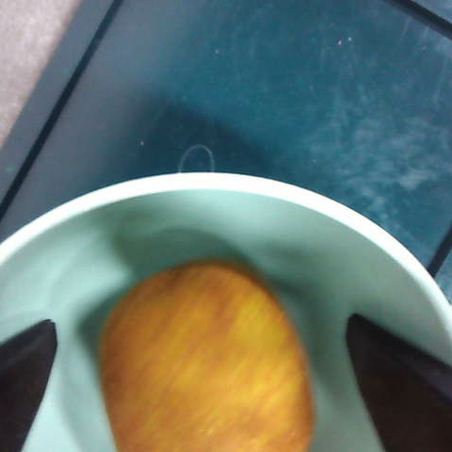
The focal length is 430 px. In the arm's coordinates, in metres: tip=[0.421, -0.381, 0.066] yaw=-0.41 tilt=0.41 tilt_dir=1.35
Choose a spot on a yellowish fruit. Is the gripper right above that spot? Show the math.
Yellowish fruit: at (206, 362)
Spot straight below the gripper: (207, 329)
Offset right in the picture ≈ 0.001 m
Offset up in the picture ≈ -0.005 m
Picture right, in the arm's axes = (cos(yaw), sin(yaw)) = (cos(-0.41), sin(-0.41)) = (0.917, -0.399)
Picture up, in the arm's axes = (-sin(yaw), cos(yaw)) = (0.399, 0.917)
Move = offset right * picture right + offset up * picture up = 0.001 * (0.917, -0.399) + (-0.005) * (0.399, 0.917) = (-0.001, -0.005) m
New position = tip + move = (0.421, -0.381) + (-0.001, -0.005) = (0.420, -0.386) m
Distance to move = sqrt((-0.001)^2 + (-0.005)^2) = 0.005 m
Lined up (within 0.02 m)? 0.005 < 0.02, so yes
